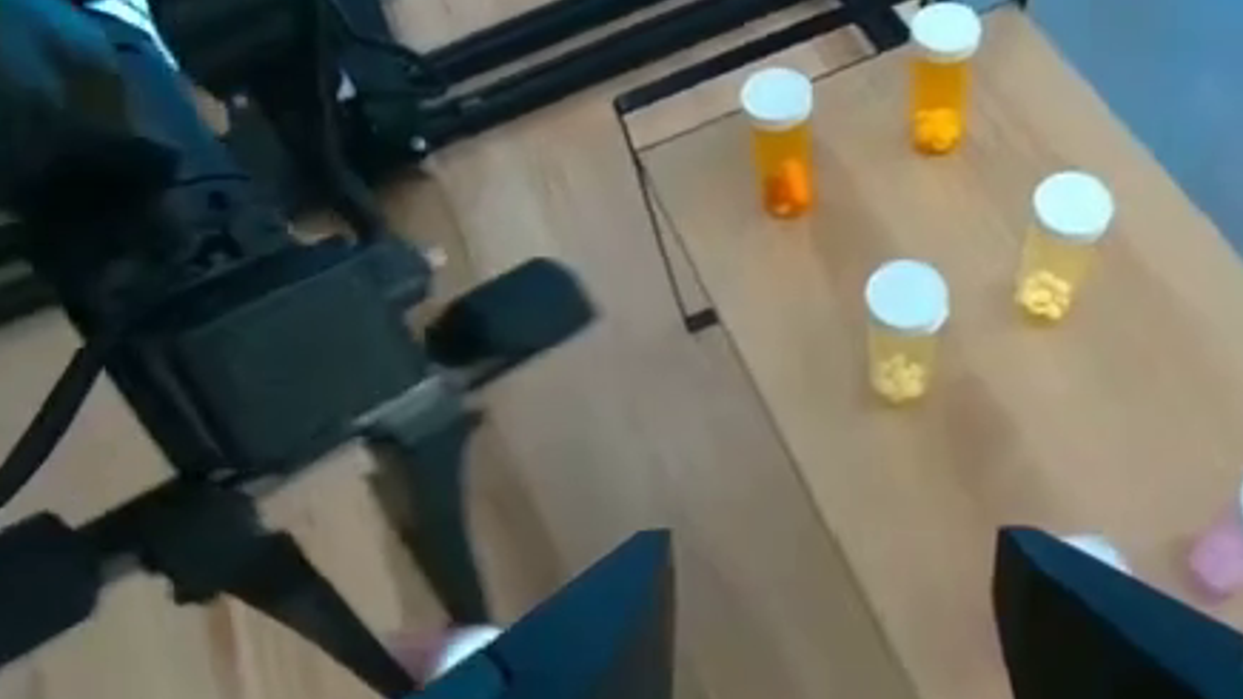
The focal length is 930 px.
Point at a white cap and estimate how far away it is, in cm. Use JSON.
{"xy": [905, 289], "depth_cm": 30.1}
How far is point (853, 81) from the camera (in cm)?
42.7
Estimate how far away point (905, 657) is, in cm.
30.8
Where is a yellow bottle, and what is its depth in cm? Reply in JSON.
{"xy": [779, 92], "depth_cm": 34.7}
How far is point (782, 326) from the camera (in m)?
0.371
